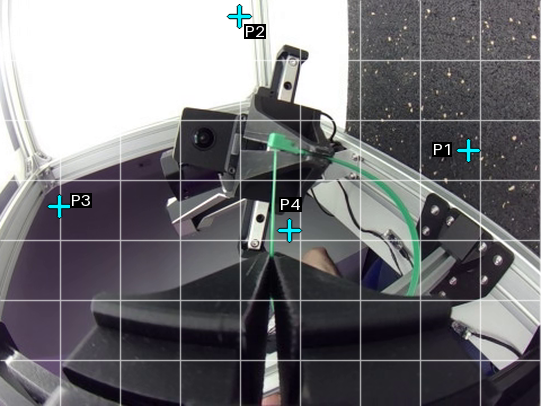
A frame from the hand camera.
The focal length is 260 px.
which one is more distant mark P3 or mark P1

Mark P3.

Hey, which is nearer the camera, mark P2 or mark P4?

Mark P2.

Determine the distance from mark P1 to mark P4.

About 153.5 cm.

